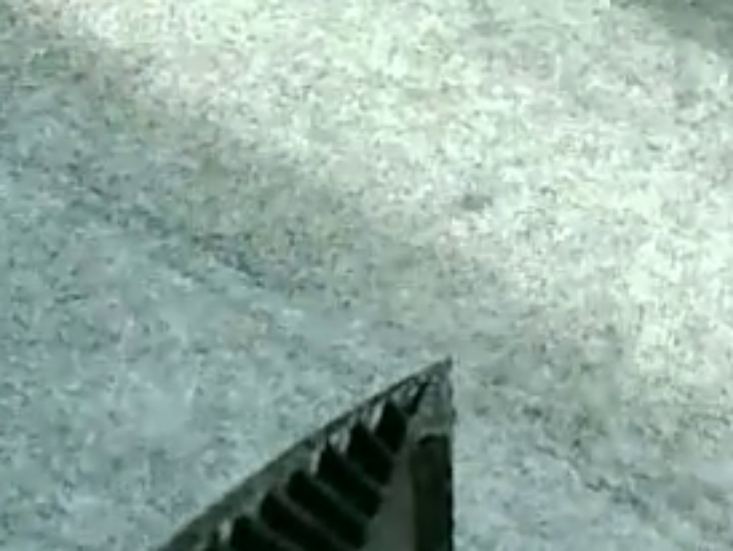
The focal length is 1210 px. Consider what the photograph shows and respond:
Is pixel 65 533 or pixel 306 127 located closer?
pixel 65 533

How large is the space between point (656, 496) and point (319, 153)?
0.310 ft

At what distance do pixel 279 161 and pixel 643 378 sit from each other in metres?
0.08

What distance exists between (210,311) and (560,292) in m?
0.07

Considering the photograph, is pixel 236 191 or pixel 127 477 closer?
pixel 127 477

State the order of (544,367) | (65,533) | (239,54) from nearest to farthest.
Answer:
(65,533), (544,367), (239,54)

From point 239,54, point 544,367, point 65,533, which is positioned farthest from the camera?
point 239,54

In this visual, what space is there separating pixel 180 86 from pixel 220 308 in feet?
0.17

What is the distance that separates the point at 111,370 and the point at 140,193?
3.6cm

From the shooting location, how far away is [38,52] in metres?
0.25

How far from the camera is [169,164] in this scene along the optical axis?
0.24 meters

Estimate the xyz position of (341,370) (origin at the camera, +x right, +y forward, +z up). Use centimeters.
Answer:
(-0.5, 22.6, -1.7)

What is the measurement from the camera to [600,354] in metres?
0.23

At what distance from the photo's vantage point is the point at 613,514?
0.22 m

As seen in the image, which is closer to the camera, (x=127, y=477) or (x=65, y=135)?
(x=127, y=477)

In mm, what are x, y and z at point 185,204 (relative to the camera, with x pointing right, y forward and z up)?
(-34, 239, 14)

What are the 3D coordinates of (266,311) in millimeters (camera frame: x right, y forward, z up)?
(-18, 230, -7)

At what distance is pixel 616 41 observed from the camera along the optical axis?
0.879 ft

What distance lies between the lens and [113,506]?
212 millimetres

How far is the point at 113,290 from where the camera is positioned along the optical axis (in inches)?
9.02

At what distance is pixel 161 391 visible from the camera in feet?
0.73

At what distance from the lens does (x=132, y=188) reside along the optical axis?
23.9cm

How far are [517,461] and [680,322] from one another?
45 mm
